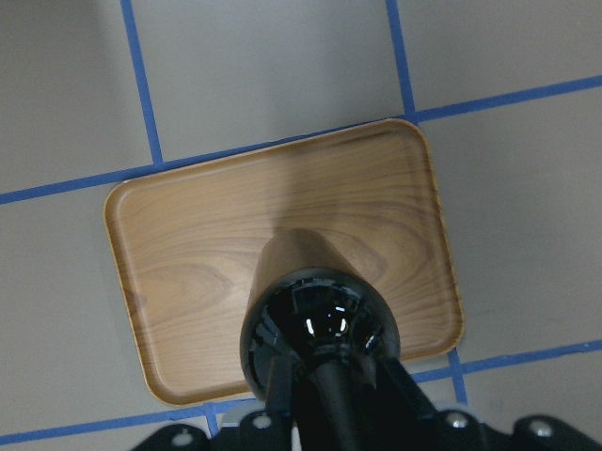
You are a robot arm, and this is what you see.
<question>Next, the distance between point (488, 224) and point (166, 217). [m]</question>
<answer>Around 0.303m, point to point.</answer>
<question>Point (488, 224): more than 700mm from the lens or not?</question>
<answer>No</answer>
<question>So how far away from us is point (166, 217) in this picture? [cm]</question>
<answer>The camera is 41.6cm from point (166, 217).</answer>
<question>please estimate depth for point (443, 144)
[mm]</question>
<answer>Estimated at 402mm.</answer>
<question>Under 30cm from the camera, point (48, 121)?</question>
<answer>No</answer>
